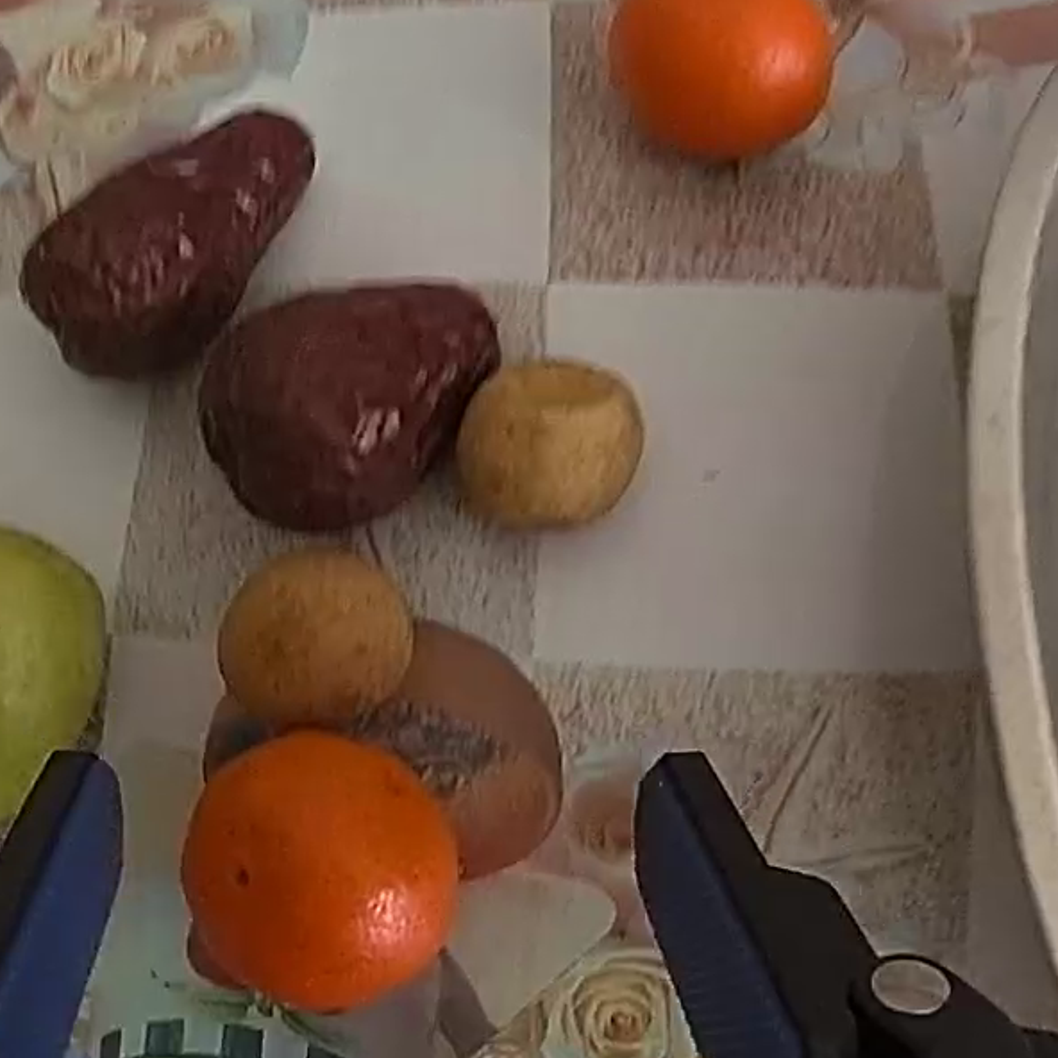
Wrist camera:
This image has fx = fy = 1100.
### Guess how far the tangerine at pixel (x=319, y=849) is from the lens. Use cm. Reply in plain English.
The depth is 12.3 centimetres.

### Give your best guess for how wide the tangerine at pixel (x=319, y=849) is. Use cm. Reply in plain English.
3.4 centimetres or so.

